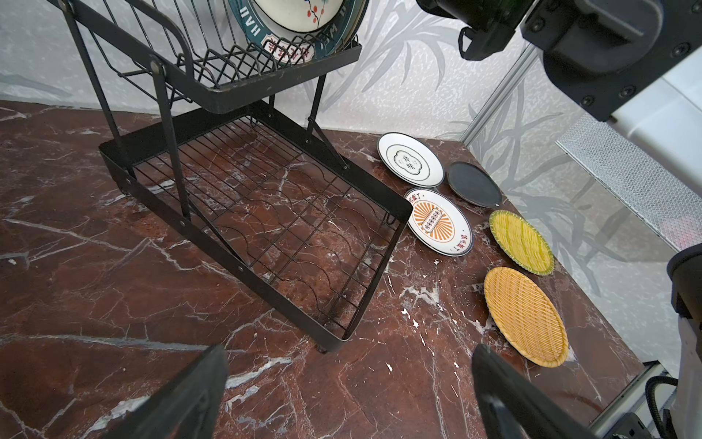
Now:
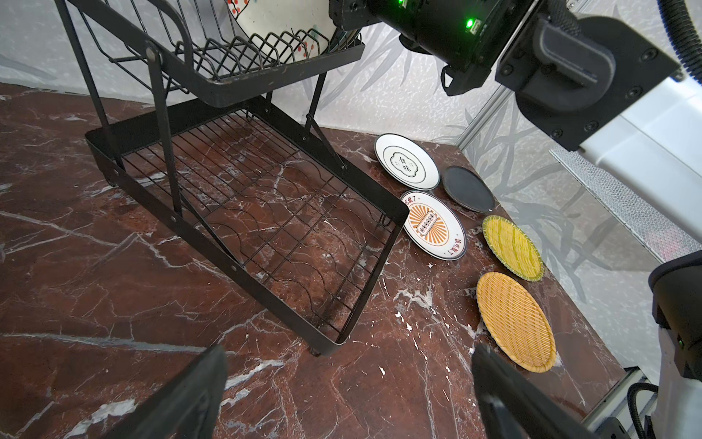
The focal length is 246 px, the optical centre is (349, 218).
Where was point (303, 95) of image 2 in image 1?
[305, 98]
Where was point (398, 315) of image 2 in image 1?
[404, 312]
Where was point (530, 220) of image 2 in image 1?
[539, 213]
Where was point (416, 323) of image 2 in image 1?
[423, 319]
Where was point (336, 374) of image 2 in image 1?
[343, 371]
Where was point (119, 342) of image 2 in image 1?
[134, 342]
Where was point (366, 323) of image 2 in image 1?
[372, 321]
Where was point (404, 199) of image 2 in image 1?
[408, 197]
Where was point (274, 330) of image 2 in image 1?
[281, 329]
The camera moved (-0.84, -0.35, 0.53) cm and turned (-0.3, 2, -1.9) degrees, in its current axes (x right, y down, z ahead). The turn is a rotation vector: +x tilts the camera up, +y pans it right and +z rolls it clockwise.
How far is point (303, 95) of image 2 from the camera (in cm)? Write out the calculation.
In image 1: (305, 98)
Lens distortion: small, but non-square pixels can throw off triangulation
Depth by eye ≈ 59.8 cm
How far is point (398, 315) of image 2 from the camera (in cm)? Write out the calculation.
In image 1: (404, 312)
Lens distortion: small
With the camera's turn undone = (404, 312) rotated by (0.3, -2, 1.9) degrees = (392, 311)
Disparity in x = 392 − 398 = -6 px, too small to triangulate
Depth by eye ≈ 40.9 cm
